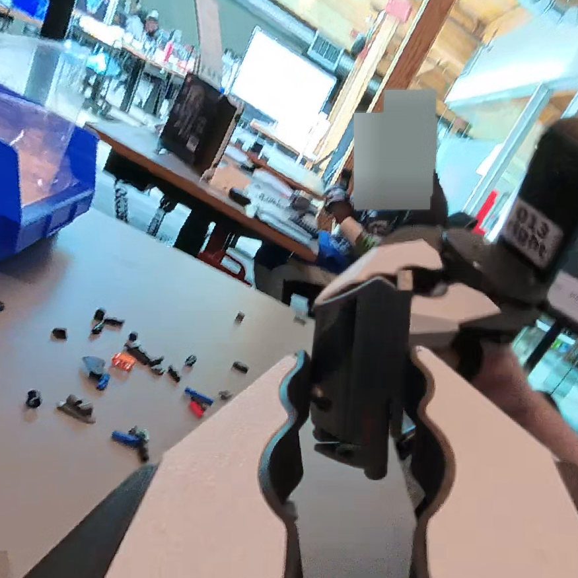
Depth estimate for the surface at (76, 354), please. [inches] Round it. 16in or so.
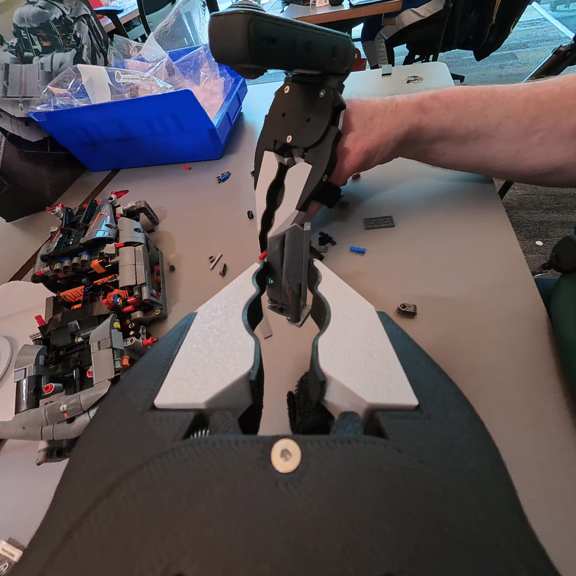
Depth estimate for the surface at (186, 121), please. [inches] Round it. 14in or so.
